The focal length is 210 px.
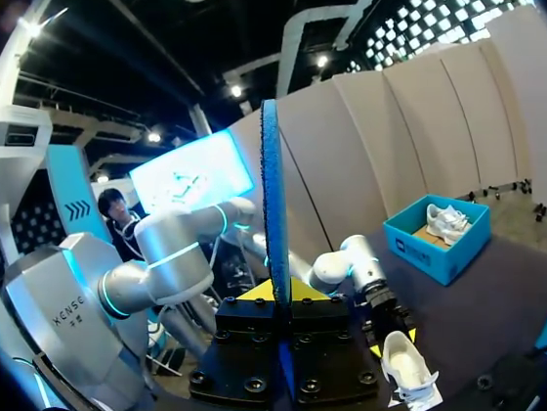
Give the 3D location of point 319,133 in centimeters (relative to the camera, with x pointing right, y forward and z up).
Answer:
(43.8, 184.3, 68.5)

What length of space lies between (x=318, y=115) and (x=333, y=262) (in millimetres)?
1640

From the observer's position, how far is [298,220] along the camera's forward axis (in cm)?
210.6

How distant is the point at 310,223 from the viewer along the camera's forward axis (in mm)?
2094

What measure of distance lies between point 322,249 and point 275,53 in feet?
16.48

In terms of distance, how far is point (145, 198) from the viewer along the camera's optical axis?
154.9cm

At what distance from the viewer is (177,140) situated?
572.9 cm

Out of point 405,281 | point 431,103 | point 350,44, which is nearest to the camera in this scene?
point 405,281

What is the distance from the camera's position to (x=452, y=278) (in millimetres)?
439

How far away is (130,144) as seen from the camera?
4.98m

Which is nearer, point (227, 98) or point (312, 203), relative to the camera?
point (312, 203)

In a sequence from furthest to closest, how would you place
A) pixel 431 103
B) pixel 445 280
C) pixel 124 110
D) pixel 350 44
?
1. pixel 350 44
2. pixel 124 110
3. pixel 431 103
4. pixel 445 280

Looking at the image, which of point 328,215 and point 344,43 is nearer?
point 328,215

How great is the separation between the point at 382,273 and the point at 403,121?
2.17m

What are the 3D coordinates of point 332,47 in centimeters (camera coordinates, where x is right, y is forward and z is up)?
(160.3, 437.8, 446.8)

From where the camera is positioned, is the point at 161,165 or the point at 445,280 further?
the point at 161,165

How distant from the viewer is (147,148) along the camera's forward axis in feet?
17.30

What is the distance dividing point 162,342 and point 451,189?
12.498 ft

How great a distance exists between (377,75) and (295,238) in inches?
81.29

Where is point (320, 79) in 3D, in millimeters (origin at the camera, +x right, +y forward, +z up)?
(1337, 5079, 3662)

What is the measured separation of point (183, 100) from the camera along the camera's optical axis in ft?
15.59

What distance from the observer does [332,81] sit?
1676mm

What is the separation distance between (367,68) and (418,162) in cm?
398.2
